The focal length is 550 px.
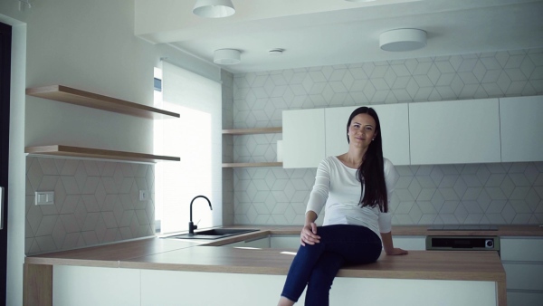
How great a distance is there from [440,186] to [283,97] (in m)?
1.70

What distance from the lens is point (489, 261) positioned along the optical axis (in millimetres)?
2465

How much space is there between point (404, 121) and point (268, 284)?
8.22 feet

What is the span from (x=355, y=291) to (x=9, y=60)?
7.42 feet

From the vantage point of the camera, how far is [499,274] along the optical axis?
2164 mm

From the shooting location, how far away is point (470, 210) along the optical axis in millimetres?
4805

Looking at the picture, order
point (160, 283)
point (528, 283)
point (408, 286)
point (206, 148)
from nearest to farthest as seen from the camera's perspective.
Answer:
point (408, 286) → point (160, 283) → point (528, 283) → point (206, 148)

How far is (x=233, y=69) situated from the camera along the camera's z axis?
5418 millimetres

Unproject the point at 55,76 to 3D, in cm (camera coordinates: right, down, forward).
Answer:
(-128, -46, 328)

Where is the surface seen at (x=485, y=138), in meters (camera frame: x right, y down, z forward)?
(1.72, -0.12, 4.43)

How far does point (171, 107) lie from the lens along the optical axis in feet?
14.7

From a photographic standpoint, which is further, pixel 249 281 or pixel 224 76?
pixel 224 76

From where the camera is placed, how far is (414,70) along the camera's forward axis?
5.00 metres

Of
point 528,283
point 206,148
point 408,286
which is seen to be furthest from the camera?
point 206,148

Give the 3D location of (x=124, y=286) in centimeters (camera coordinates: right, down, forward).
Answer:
(-76, 69, 287)

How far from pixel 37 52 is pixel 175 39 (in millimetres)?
1161

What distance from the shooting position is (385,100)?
506 centimetres

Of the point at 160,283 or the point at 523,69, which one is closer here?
the point at 160,283

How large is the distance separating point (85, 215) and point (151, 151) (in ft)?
2.73

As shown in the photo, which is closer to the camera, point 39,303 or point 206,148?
point 39,303

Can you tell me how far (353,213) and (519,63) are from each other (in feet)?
10.0

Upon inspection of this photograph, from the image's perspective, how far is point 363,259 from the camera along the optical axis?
7.97 ft

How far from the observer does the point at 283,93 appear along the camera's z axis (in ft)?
17.7
